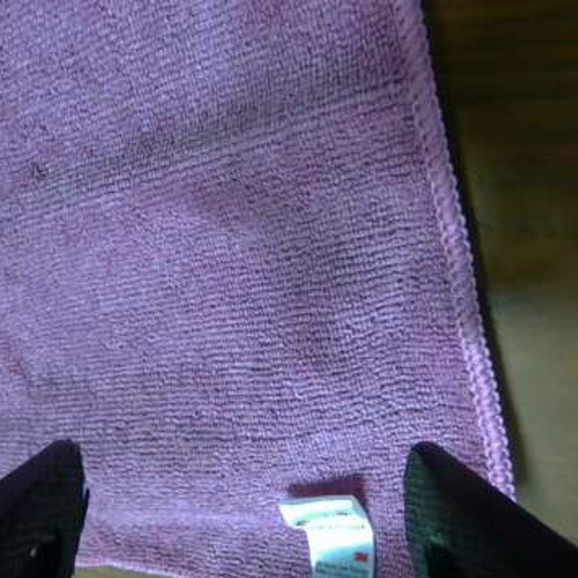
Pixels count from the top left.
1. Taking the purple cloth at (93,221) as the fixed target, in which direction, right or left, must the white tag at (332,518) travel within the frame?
Left
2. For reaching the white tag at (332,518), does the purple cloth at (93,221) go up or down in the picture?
Down
